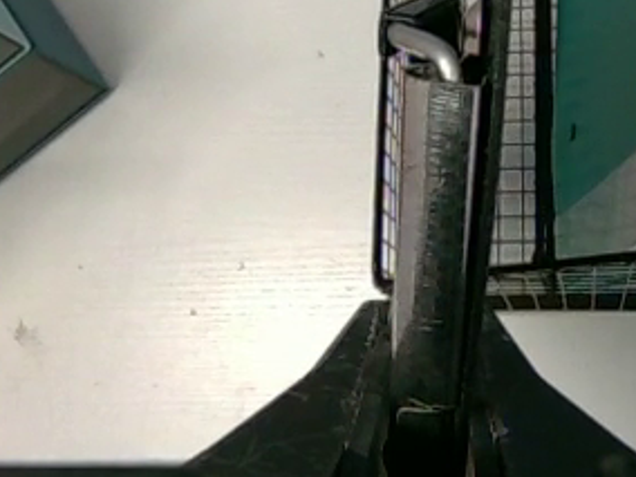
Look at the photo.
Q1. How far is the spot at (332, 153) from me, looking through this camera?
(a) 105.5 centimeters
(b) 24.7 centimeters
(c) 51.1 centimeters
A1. c

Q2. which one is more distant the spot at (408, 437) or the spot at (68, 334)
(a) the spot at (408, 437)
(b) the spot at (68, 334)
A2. b

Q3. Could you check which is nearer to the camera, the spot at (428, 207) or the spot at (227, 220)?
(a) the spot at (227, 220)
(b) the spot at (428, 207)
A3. b

